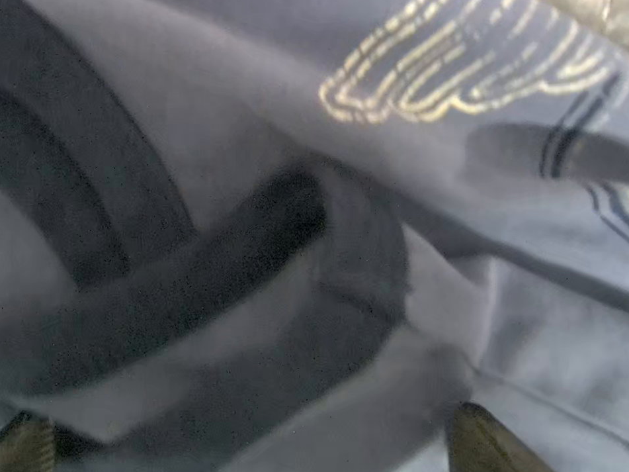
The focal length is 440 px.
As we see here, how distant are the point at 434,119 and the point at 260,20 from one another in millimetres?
41

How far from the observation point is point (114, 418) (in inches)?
4.01

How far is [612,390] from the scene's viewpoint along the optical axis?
107 mm

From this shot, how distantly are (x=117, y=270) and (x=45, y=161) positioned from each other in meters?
0.03

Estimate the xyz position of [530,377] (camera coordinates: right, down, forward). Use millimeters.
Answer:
(45, 27, 106)

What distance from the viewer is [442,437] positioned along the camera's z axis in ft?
0.34

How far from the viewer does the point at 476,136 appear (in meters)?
0.10

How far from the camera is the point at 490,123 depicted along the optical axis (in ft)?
0.32

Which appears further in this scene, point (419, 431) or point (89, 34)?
point (419, 431)

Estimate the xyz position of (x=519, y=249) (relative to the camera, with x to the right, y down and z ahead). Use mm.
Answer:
(42, 2, 102)

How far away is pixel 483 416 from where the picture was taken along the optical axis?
91 mm

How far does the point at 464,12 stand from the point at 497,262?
0.05 meters

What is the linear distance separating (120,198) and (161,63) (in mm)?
29

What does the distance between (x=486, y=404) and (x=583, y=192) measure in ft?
0.15

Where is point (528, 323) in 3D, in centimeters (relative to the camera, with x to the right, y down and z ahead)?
(4.5, 1.7, 10.5)

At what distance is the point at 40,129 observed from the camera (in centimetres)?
9.0

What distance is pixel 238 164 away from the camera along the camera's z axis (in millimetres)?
95

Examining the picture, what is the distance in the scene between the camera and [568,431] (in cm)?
10.9

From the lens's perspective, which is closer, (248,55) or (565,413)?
(248,55)

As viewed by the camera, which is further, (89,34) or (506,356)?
(506,356)

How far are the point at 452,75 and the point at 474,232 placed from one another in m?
0.03
